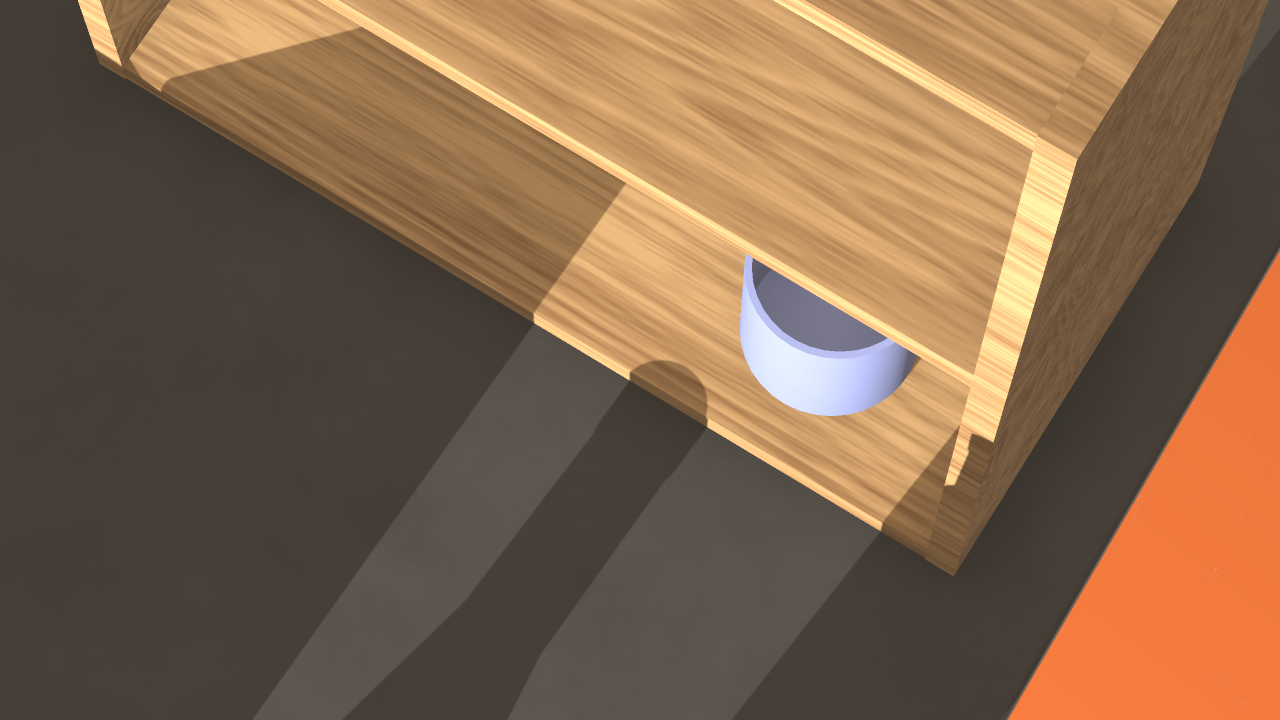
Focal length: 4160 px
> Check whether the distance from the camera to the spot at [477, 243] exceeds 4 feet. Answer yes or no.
yes
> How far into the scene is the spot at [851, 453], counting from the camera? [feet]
5.6 feet
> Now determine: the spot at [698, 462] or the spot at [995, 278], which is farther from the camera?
the spot at [698, 462]
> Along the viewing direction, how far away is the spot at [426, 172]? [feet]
5.7 feet
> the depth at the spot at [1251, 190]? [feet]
5.7 feet
